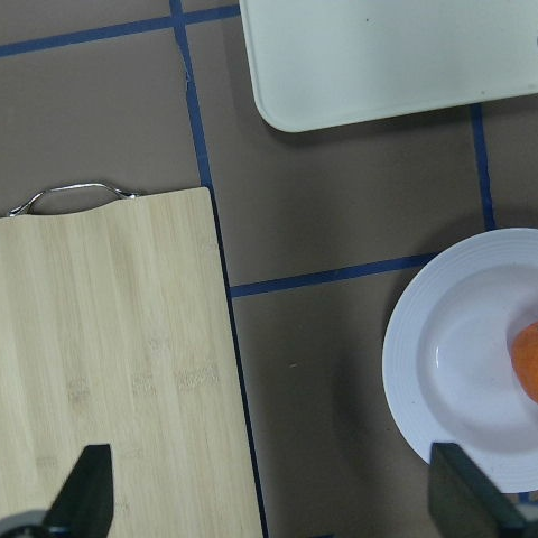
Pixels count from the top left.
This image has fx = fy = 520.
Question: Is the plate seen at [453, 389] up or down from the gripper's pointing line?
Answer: down

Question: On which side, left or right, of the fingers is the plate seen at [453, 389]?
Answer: right

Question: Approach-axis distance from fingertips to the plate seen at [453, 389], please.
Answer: 0.295 m

